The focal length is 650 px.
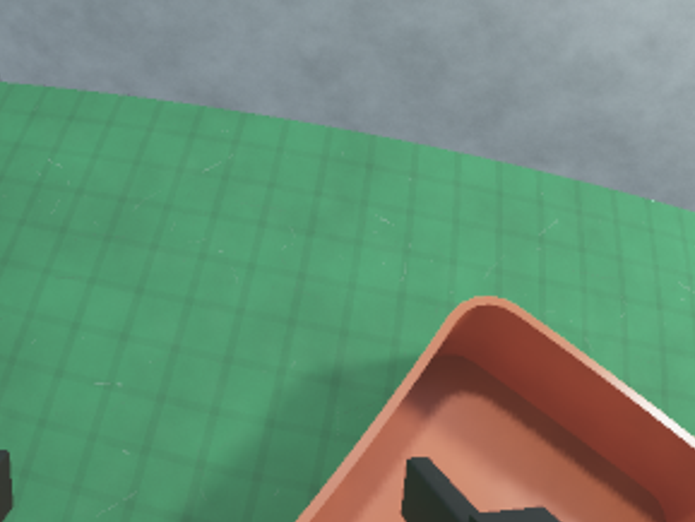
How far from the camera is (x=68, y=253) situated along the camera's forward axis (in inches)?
13.28

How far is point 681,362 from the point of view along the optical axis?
0.360 metres

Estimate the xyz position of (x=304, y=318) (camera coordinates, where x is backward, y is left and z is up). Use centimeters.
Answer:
(-33.9, 2.3, -3.0)

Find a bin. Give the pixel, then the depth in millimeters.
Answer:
(506, 453), 315 millimeters

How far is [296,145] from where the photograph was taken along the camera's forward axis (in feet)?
1.299

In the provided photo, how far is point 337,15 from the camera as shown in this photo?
1.945ft

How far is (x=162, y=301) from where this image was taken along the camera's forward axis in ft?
1.088

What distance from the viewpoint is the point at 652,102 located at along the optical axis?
2.040 ft

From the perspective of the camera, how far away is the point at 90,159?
0.371m

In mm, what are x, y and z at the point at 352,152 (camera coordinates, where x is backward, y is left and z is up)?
(-399, -4, 67)

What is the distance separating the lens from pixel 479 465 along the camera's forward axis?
0.310 metres
